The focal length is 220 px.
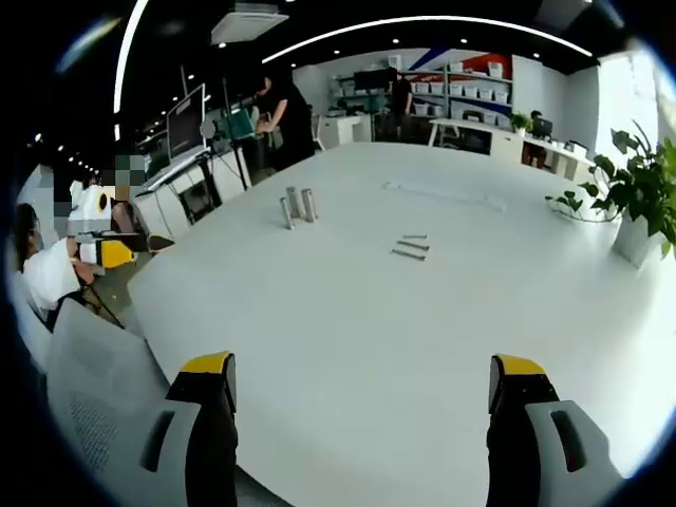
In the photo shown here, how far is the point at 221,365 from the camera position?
63 millimetres

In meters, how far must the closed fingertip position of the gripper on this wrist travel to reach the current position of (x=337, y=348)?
0.101

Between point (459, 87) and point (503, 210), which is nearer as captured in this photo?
point (503, 210)

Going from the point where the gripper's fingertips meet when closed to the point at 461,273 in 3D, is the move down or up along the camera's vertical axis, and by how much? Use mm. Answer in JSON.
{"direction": "up", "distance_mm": 42}

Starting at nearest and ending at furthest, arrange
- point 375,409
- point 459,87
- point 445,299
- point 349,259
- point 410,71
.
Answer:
point 375,409 → point 445,299 → point 349,259 → point 459,87 → point 410,71

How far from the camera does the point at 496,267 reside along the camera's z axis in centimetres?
28.1

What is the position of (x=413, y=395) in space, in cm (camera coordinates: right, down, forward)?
(5.6, 12.4, 17.0)

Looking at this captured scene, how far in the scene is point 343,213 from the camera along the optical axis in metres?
0.444

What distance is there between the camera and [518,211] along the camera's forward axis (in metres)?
0.404

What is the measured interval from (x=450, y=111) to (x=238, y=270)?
17.910ft

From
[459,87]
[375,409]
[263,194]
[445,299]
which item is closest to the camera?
[375,409]

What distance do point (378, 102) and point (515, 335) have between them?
4.446m

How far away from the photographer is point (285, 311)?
264 millimetres

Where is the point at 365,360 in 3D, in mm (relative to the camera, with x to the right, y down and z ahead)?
(14, 101, 205)

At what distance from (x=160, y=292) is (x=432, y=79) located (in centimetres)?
580.7

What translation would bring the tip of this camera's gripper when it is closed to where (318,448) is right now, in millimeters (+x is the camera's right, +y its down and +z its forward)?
(-32, 99, 12)

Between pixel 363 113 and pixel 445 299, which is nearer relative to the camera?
pixel 445 299

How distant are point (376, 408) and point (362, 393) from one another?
0.065 ft

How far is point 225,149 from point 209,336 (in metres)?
2.204

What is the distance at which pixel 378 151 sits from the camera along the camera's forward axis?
87.4 cm

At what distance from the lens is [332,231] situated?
1.291 ft

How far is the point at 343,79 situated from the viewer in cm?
437.5

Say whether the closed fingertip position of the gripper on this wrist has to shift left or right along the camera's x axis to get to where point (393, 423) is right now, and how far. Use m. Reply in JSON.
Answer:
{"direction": "right", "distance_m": 0.032}

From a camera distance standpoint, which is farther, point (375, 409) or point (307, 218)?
point (307, 218)

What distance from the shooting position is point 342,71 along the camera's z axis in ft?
13.865

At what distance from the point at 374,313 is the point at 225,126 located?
2048mm

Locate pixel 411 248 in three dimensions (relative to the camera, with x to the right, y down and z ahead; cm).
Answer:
(9.1, -1.5, 33.5)
